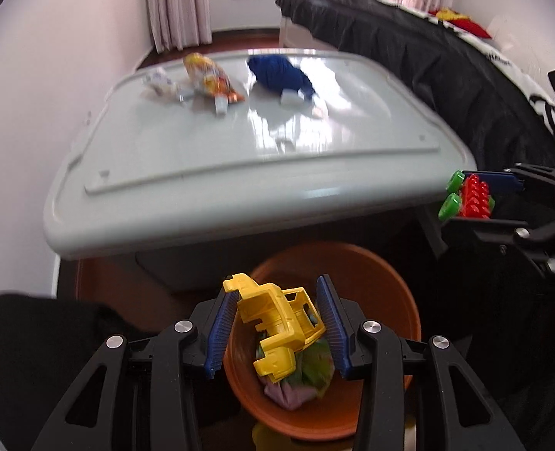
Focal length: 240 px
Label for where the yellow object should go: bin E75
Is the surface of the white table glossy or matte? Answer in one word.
Glossy

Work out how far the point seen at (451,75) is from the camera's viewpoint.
29.4 cm

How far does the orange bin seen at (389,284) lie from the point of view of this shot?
28.4 cm

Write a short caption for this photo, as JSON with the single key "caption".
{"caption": "A gripper holds a yellow object above a round container, in front of a white table with small items on it"}

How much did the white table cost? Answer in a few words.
The photo can't tell that.

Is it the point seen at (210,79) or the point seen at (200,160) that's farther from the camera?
the point seen at (210,79)

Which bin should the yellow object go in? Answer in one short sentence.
It should go in bin E75.

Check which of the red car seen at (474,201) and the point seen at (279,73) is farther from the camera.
the point seen at (279,73)

